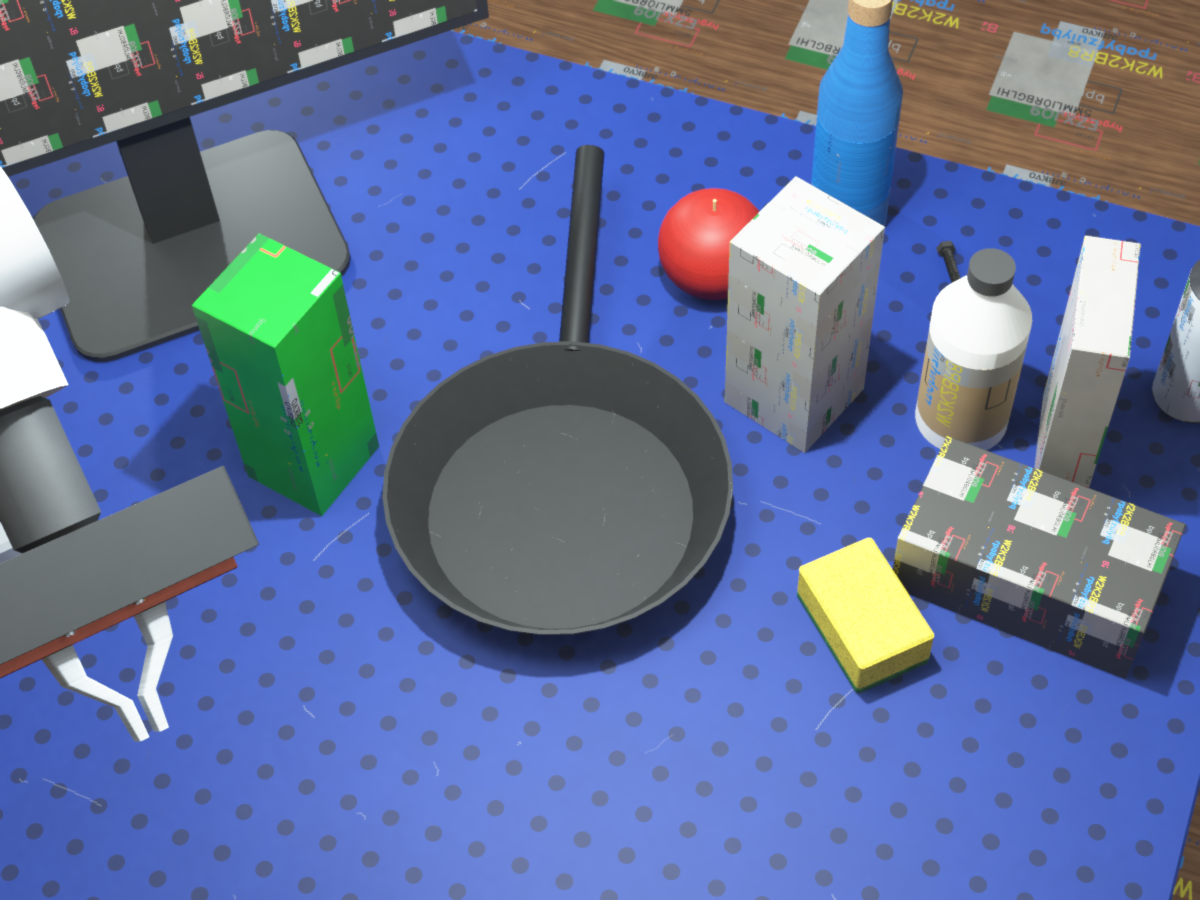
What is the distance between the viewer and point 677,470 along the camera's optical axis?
54.71 inches

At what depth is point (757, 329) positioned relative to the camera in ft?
4.358

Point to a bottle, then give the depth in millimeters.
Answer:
[974,354], 1299 millimeters

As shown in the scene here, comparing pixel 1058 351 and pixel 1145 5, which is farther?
pixel 1145 5

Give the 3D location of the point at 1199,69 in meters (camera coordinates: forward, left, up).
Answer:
(2.477, -0.759, 0.482)

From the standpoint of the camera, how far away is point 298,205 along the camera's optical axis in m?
1.536

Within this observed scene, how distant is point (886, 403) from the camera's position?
1421mm

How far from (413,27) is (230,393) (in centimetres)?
32.4

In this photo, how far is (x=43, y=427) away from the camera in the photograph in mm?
874

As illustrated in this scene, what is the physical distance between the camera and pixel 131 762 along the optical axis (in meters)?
1.279

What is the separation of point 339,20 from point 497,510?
0.372 meters

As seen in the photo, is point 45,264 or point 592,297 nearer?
point 45,264

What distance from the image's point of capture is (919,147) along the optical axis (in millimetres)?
2418

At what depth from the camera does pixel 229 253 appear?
4.955ft

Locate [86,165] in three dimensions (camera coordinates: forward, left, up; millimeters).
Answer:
(1581, 415, 230)

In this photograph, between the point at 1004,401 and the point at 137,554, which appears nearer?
the point at 137,554

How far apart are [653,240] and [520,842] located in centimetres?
50.4

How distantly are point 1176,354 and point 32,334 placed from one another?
0.811m
